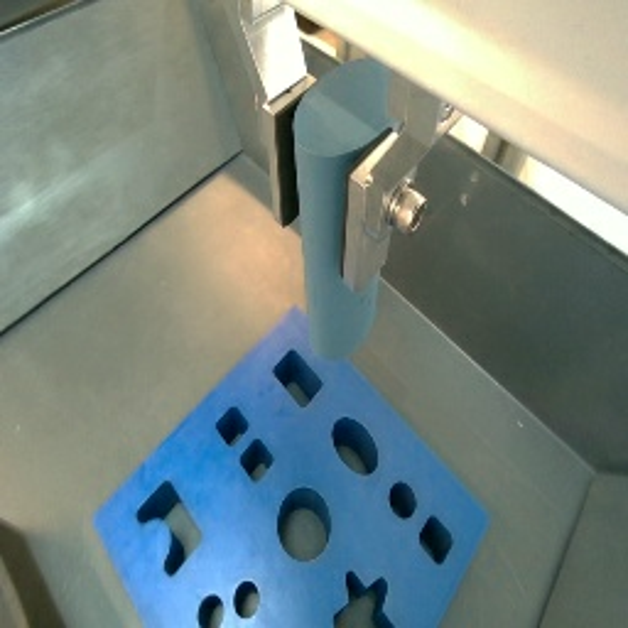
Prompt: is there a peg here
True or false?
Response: True

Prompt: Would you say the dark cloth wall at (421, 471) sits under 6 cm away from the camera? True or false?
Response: I don't see the dark cloth wall anywhere in the frame.

